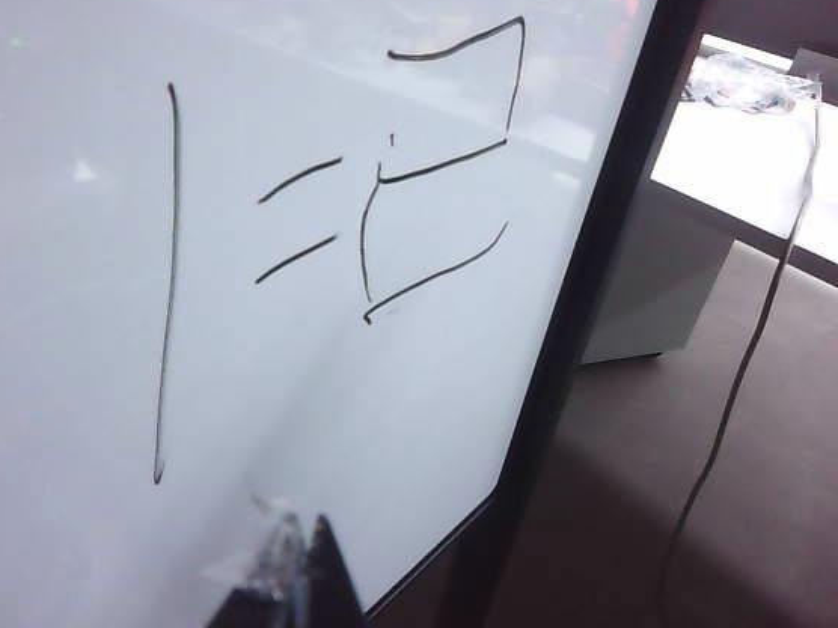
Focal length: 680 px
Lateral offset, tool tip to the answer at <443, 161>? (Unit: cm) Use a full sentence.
The left/right displacement of the answer at <443, 161> relative to the tool tip is 3.5 centimeters right.
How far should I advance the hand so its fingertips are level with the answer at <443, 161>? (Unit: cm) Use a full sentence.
Along where the gripper points, the separation between its tips and the answer at <443, 161> is 17.7 centimeters.
